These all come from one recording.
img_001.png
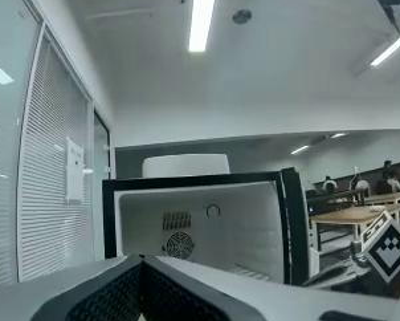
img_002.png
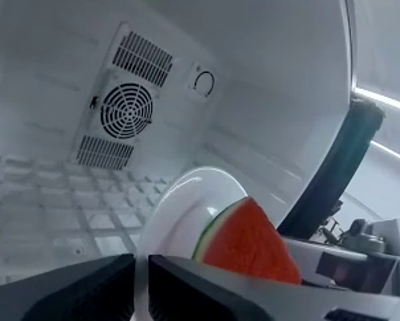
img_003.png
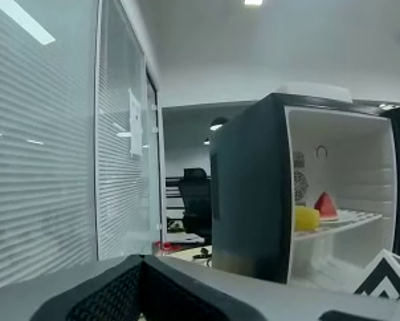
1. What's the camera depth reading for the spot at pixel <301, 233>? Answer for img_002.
1.0 ft
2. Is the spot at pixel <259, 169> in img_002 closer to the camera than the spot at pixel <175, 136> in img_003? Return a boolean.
true
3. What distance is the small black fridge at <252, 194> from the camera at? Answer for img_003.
1.4 ft
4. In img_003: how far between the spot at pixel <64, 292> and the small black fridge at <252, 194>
1.3 ft
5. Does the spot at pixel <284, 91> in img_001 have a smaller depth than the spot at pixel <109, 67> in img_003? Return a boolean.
false
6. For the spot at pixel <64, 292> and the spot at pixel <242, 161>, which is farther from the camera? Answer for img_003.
the spot at pixel <242, 161>
